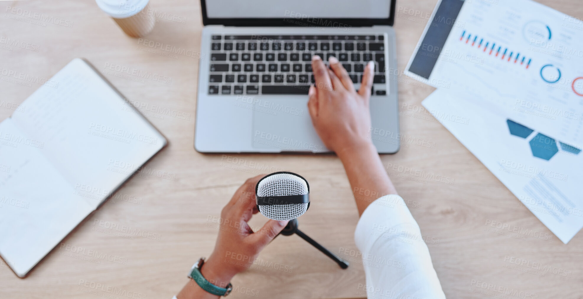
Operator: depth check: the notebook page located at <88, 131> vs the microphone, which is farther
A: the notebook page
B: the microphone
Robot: A
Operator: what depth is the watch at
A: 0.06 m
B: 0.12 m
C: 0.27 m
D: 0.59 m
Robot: D
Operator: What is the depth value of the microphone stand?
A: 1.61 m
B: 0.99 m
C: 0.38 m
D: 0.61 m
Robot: D
